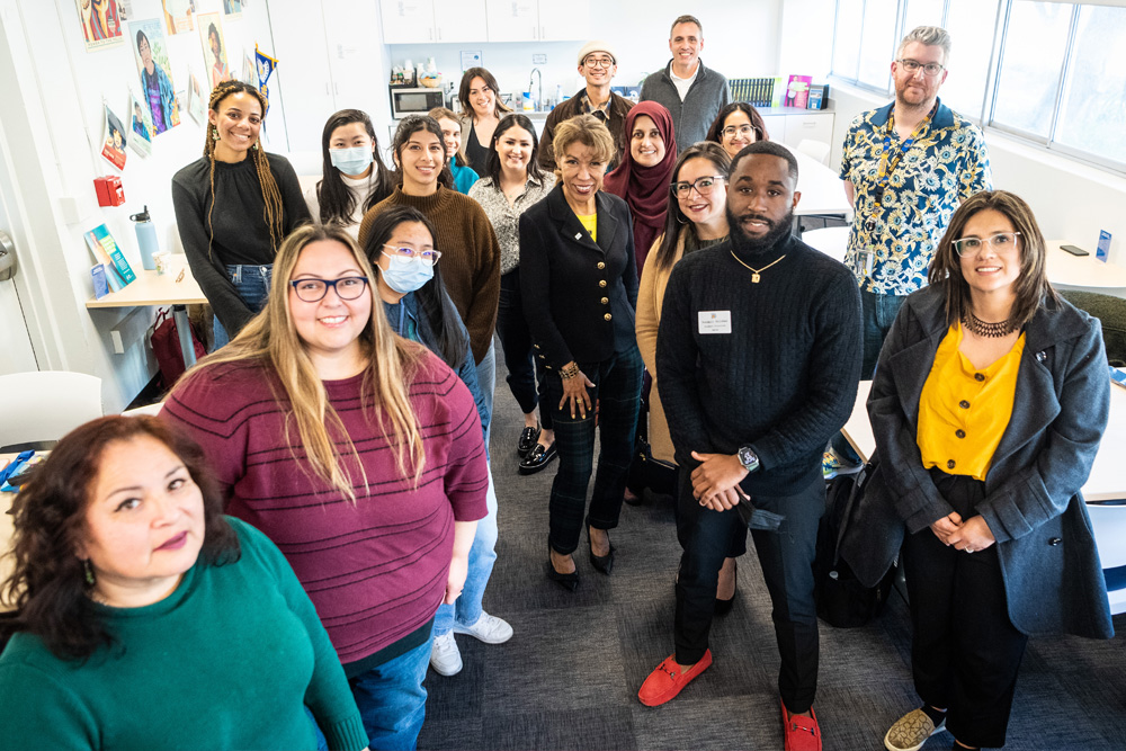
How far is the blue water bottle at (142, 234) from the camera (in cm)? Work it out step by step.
Edge pixels: (139, 212), (154, 269)
Real size ≈ 29.5 cm
Apparent size = √((154 − 139)² + (269 − 212)²) = 59 px
Focal length ≈ 800 px
Depth = focal length × real size / apparent size = 800 × 29.5 / 59 = 400.0 cm
